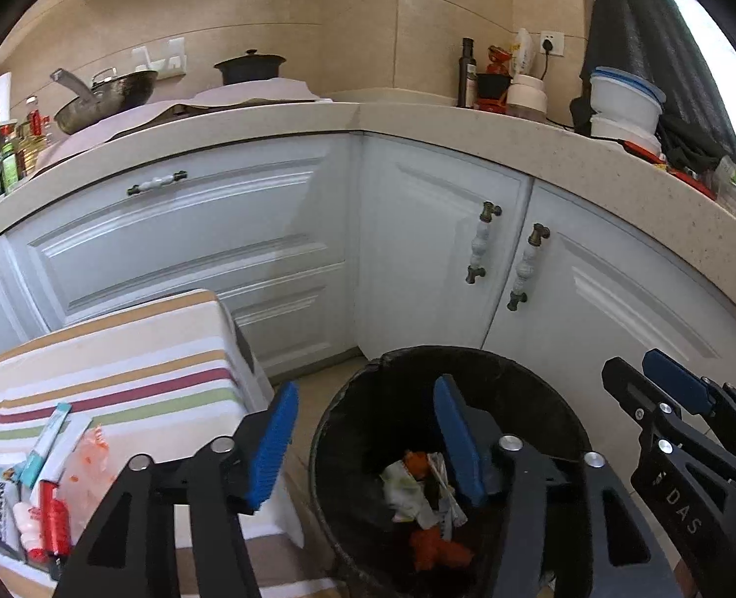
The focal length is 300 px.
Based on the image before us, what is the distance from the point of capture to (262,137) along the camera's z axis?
47.5 centimetres

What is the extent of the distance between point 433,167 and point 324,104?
250 mm

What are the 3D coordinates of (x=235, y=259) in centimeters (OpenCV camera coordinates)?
(-27.8, -8.5, 59.1)

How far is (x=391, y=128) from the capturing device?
462 mm

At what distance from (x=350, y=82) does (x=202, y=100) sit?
1.623ft

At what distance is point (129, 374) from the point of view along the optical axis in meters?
0.183

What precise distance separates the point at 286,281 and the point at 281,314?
0.093 metres

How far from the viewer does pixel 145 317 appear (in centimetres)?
24.1

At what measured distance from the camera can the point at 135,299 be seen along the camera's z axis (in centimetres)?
49.9

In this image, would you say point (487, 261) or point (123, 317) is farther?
point (487, 261)

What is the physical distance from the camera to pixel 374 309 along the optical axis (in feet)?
2.474

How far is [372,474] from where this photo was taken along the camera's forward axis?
32.8 cm

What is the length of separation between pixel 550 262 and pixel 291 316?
61.1 centimetres

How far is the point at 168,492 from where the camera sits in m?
0.059

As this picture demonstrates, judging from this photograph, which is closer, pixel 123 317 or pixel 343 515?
pixel 343 515

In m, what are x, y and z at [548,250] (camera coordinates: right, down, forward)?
(0.213, -0.059, 0.307)

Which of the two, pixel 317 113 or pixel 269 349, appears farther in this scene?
pixel 269 349

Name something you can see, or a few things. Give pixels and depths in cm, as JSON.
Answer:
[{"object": "black trash bin", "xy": [352, 403], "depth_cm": 27.9}, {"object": "striped tablecloth", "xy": [131, 374], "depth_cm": 18.4}]
